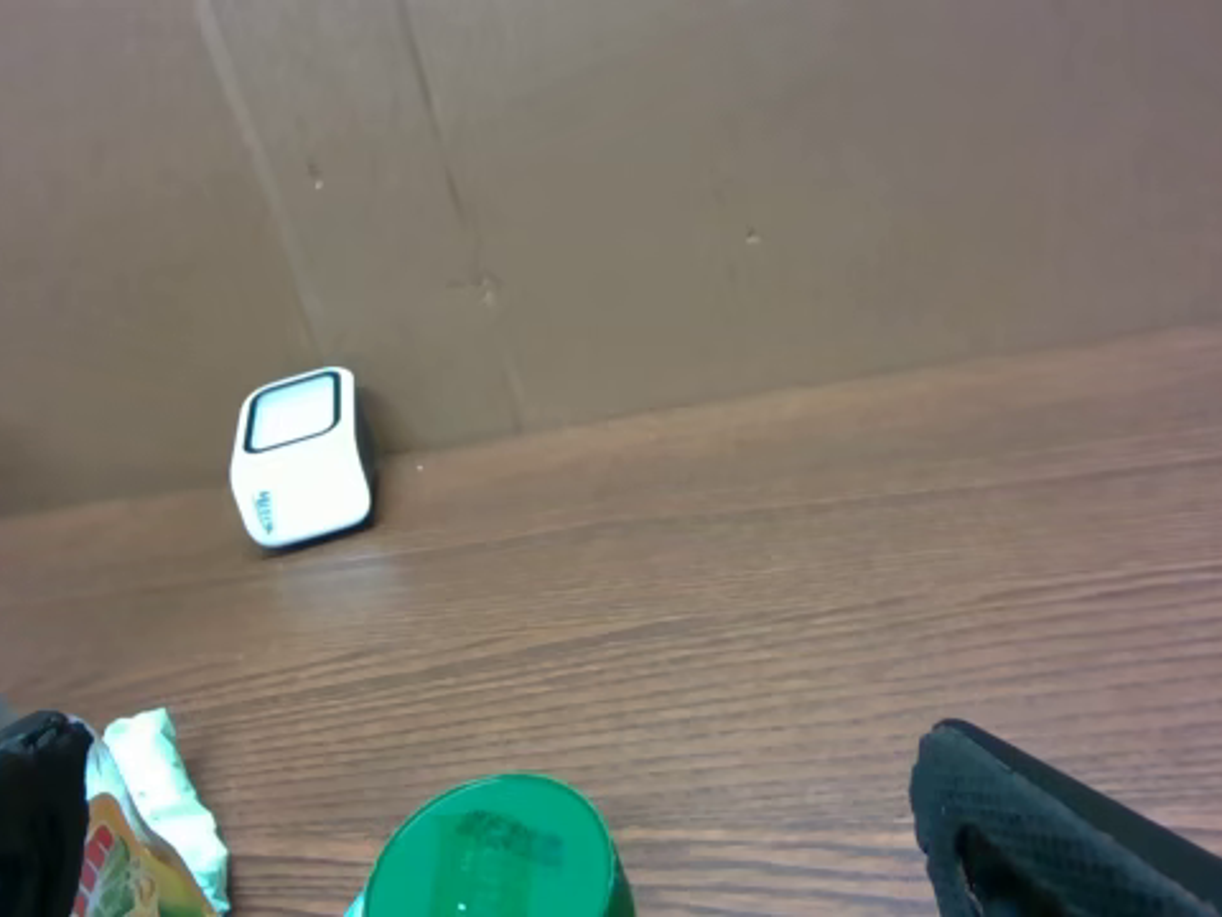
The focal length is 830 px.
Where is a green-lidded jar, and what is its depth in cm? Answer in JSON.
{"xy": [502, 852], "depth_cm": 20.9}
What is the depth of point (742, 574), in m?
0.422
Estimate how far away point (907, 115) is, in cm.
51.1
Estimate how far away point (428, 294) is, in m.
0.627
